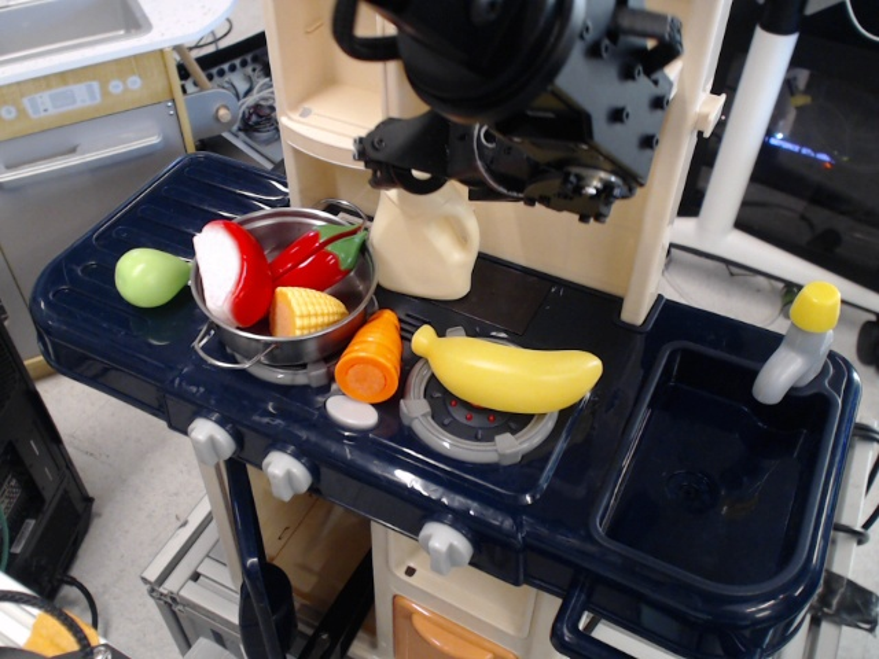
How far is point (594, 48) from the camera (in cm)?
21.5
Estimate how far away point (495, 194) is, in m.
0.42
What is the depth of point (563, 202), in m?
0.30
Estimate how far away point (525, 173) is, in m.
0.31
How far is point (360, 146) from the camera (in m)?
0.37
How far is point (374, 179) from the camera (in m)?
0.38
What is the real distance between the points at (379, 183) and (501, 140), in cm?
7.9
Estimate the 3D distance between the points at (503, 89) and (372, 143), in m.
0.16
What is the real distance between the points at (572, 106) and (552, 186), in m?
0.05
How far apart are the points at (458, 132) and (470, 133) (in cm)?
1.5
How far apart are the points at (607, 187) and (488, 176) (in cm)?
6.6
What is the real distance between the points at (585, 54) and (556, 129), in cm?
2.7
